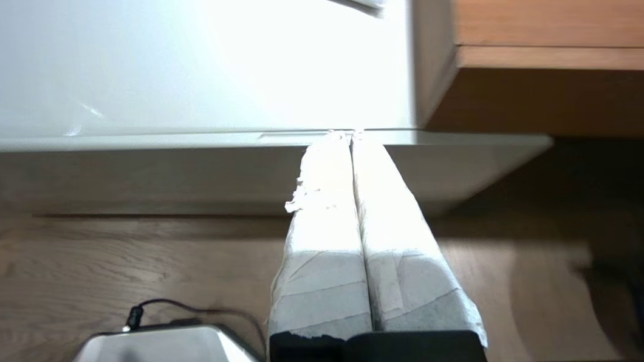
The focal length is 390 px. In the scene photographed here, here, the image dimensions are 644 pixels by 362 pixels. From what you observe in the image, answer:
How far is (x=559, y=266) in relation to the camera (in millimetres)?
992

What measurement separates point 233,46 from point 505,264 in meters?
0.858

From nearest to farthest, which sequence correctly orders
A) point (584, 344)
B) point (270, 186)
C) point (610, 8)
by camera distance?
point (610, 8)
point (270, 186)
point (584, 344)

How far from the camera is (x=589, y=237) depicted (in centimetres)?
100.9

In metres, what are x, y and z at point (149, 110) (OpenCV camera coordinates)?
(-0.206, -0.084, 0.459)

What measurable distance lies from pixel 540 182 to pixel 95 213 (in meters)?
1.143

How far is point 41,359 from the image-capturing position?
96.6cm

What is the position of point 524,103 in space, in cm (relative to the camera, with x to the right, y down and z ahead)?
(19.0, -7.3, 36.8)

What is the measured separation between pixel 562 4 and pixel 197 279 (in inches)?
37.31

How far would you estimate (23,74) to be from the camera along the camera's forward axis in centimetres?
47.1

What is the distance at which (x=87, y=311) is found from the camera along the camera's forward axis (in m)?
0.991

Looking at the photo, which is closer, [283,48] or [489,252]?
[283,48]

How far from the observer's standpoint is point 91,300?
3.273 ft

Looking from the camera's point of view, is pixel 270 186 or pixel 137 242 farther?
pixel 137 242

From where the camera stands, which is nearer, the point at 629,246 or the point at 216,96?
the point at 216,96

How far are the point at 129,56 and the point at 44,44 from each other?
114 mm

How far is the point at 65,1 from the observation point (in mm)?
496

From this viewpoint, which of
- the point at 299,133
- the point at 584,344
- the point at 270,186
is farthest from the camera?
the point at 584,344

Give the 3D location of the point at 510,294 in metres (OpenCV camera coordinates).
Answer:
(0.464, 0.281, 0.978)

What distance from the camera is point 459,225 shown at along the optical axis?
1021 millimetres

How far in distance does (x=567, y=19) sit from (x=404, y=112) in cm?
18.0

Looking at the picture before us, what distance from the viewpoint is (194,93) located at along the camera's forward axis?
1.518 feet

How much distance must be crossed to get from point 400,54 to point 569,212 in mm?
815
